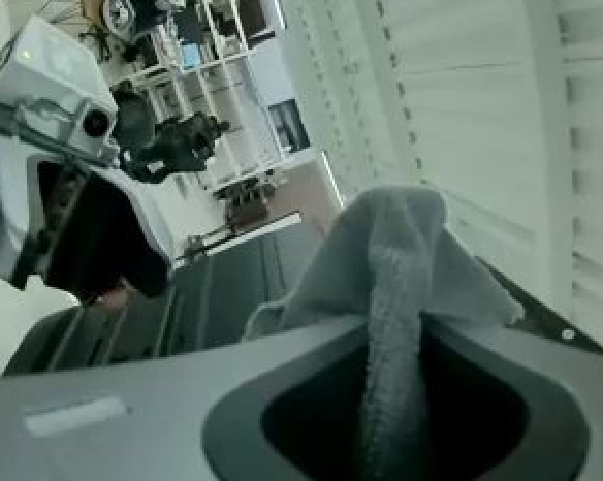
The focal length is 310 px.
I'm wondering how far the spot at (x=579, y=46) is from the spot at (x=579, y=129). (in millimeters) Return JSON.
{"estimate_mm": 383}

I'm wondering how far the spot at (x=554, y=159) is from the spot at (x=593, y=321). (in millimeters) Return JSON.
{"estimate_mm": 1113}

I'm wondering how far the spot at (x=383, y=75) is from the spot at (x=339, y=11). (in millimeters) Return JSON.
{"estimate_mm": 1354}

Guess how far the spot at (x=593, y=321) is from the lens. (in millimeters) Return JSON.
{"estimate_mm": 1366}

